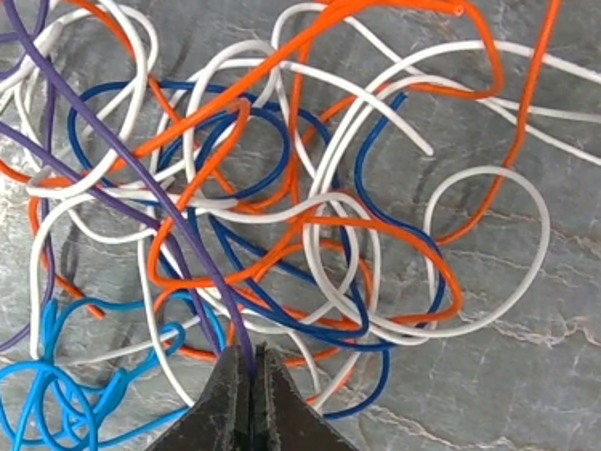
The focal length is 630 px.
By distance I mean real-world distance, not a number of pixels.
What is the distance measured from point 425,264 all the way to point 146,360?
87 mm

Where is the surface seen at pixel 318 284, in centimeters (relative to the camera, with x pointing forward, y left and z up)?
(16.8, -0.5, -1.6)

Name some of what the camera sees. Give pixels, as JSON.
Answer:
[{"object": "purple wire", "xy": [236, 313]}, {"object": "cables", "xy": [263, 209]}]

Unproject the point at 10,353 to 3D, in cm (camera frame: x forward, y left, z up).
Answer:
(17.9, 8.7, -3.8)

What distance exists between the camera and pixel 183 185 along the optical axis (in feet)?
0.55

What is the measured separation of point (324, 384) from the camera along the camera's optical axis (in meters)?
0.19

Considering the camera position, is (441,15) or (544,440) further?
(544,440)

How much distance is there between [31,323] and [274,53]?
0.334 ft

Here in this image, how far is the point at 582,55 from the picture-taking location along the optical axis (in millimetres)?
180

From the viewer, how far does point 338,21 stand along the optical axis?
0.567 ft

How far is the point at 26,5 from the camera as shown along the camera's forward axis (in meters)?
0.17

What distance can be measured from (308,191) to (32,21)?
0.282ft

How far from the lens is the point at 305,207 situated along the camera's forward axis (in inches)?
6.51

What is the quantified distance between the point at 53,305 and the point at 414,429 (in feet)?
0.38

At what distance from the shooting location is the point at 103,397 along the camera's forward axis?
0.18 meters

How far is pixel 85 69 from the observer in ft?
0.55
